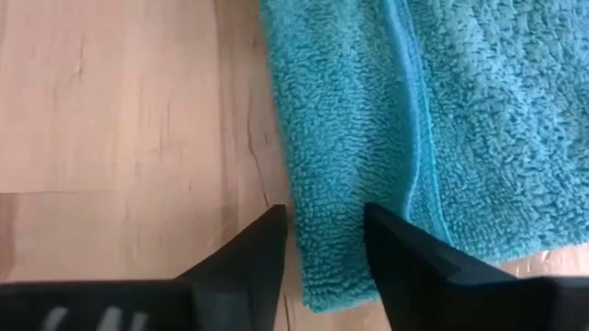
Is the teal towel seen at (433, 87) left or right of the gripper, and by how much? I need it in millimeters. Count right as positive.
+41

Approach-axis distance from fingertips to the teal towel seen at (433, 87), please. I need it in millimeters.
20

From the gripper's perspective, how far above or below its aim is the teal towel seen at (433, 87)? I need it in millimeters. Positive means down.
-44

